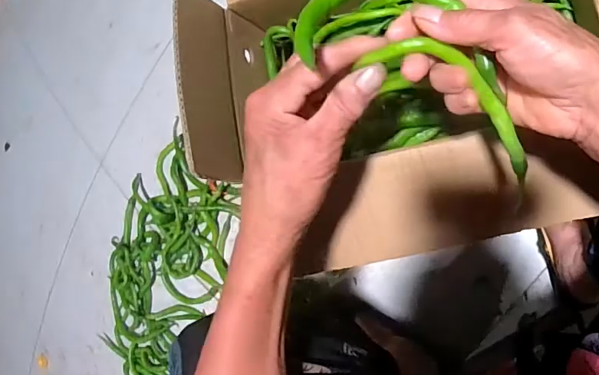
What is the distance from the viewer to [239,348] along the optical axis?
0.951ft

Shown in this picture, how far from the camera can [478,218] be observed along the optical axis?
0.387 metres

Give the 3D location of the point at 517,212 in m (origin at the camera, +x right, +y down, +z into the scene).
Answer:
(0.187, 0.020, 0.376)

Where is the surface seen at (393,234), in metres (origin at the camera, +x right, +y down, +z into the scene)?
(0.085, 0.043, 0.422)

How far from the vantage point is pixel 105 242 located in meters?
0.943

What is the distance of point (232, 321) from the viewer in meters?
0.290

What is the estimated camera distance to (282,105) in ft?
0.901

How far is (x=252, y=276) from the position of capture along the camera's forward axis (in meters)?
0.287

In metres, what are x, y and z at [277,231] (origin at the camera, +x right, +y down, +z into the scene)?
(-0.013, 0.025, 0.282)

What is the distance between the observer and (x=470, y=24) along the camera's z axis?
0.229 m

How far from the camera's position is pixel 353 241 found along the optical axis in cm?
43.8

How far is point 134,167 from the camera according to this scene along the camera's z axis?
0.914m
